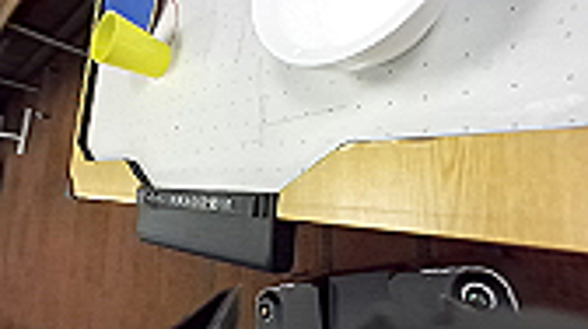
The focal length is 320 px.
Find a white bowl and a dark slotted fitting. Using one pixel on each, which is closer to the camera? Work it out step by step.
White bowl: pixel (344, 29), depth: about 25.3 cm
Dark slotted fitting: pixel (211, 222), depth: about 31.8 cm
Compare the depths: 25.3 < 31.8
Closer to the camera: white bowl
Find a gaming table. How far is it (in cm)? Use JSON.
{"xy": [369, 124], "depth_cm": 22.6}
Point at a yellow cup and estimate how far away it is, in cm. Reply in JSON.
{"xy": [131, 47], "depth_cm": 40.4}
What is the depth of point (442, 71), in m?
0.201
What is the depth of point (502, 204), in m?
0.157
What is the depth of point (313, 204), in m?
0.236
